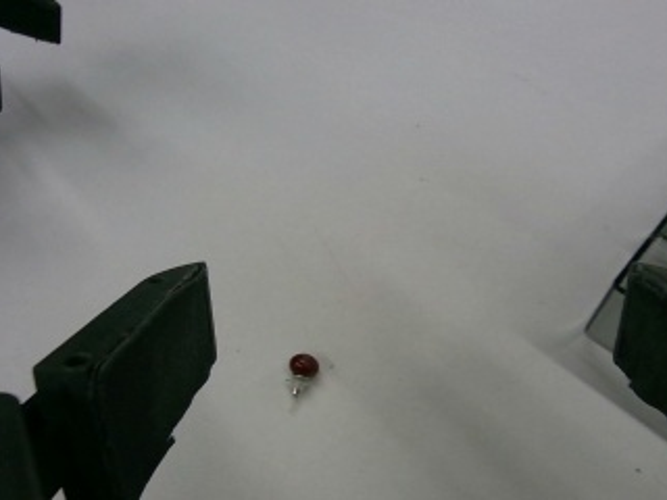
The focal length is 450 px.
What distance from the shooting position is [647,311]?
80mm

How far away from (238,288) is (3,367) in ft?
0.330

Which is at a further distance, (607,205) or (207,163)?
(207,163)

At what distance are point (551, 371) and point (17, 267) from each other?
24.7 centimetres

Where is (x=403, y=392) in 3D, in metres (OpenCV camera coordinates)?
(0.026, 0.052, 0.165)

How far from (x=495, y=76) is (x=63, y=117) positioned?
10.82 inches

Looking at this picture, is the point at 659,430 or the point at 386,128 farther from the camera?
the point at 386,128

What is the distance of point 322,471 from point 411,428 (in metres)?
0.034

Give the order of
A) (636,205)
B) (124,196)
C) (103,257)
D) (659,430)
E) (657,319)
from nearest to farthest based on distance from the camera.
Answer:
1. (657,319)
2. (659,430)
3. (636,205)
4. (103,257)
5. (124,196)

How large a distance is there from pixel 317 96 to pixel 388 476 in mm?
215

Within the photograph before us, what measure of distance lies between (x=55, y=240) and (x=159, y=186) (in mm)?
57

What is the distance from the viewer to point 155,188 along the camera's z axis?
252 millimetres

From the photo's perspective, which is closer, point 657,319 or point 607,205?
point 657,319

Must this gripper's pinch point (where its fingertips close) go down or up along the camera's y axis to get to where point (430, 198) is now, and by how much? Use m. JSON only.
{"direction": "up", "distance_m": 0.031}

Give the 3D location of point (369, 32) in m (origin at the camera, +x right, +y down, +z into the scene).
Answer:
(0.026, -0.153, 0.315)

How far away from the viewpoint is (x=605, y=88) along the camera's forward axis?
245 mm

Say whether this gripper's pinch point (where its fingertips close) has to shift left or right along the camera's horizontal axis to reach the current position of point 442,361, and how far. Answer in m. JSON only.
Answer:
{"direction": "right", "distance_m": 0.023}

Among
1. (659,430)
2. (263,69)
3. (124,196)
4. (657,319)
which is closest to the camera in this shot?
(657,319)

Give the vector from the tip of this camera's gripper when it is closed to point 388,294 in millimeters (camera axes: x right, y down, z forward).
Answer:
(5, 12, 79)

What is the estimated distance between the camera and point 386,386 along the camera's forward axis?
0.549ft

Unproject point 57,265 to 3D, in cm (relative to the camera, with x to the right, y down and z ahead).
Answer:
(-13.3, 0.8, 23.0)

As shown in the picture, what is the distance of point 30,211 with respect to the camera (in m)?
0.257

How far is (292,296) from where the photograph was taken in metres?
0.198

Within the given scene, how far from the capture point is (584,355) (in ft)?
0.528

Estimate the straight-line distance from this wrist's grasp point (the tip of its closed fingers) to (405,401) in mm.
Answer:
71

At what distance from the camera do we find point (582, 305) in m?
0.172

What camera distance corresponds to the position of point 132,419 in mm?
69
